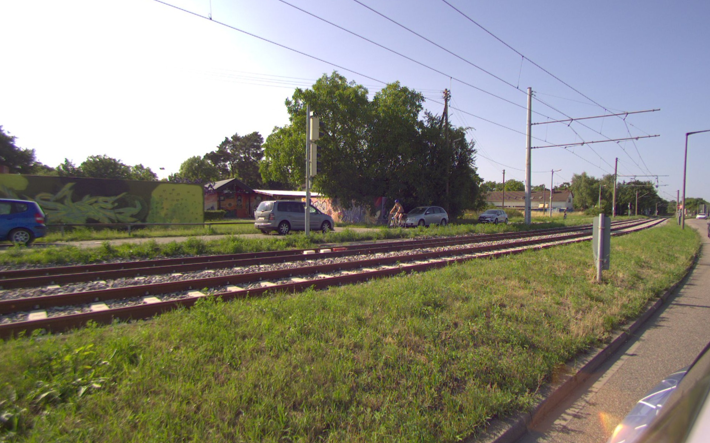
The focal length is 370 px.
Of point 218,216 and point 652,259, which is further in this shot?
point 218,216

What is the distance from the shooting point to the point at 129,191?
2235cm

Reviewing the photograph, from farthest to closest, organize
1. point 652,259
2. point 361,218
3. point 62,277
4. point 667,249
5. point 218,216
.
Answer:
1. point 218,216
2. point 361,218
3. point 667,249
4. point 652,259
5. point 62,277

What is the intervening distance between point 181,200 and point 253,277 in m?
19.9

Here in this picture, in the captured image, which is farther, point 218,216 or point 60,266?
point 218,216

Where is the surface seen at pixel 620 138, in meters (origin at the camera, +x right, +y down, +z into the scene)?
(17.00, -5.17, 24.18)

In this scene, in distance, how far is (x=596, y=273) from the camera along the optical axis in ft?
24.3

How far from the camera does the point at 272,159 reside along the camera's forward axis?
33.4 m

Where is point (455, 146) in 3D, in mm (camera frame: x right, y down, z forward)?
(9353, -6772, 35014)

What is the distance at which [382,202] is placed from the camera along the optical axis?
106 ft

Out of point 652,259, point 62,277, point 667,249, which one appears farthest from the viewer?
point 667,249

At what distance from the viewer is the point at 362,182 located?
3306 cm

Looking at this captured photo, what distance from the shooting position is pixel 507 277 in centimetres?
628

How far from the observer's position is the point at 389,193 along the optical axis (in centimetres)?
3229

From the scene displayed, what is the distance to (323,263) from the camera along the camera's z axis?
9100 millimetres

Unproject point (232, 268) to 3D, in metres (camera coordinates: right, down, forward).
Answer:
(-2.72, 0.99, 8.27)

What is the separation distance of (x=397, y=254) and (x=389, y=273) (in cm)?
376

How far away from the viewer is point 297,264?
878 centimetres

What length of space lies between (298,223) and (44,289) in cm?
1304

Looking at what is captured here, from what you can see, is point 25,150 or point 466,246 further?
point 25,150

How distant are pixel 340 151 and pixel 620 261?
26.4 m

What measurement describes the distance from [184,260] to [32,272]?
285cm

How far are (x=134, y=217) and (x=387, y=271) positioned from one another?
823 inches
